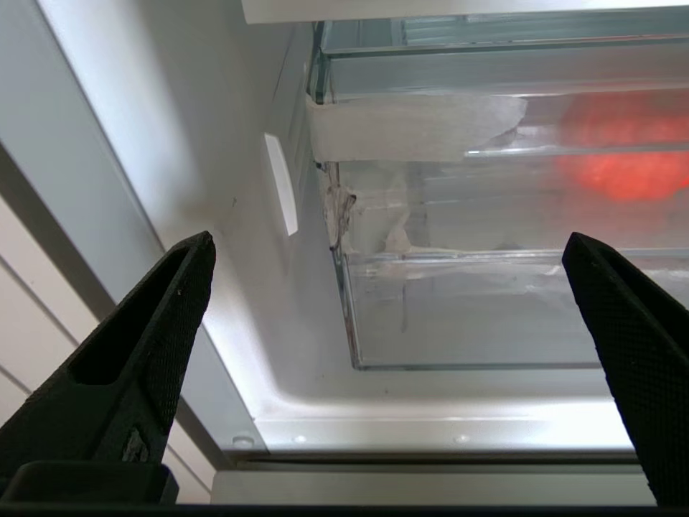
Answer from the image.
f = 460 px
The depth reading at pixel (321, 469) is 25 cm.
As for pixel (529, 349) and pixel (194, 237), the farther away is pixel (529, 349).
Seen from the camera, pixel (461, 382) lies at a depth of 23 cm.
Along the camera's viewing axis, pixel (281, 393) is 23 cm out.
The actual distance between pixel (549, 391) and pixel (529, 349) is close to 2 cm.
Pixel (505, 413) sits 23 cm from the camera.
